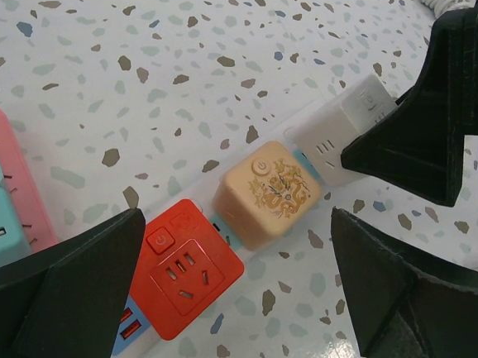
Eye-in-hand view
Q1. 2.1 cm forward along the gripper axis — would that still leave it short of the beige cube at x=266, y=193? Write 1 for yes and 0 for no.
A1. 1

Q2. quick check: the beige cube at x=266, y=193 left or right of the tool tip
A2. Right

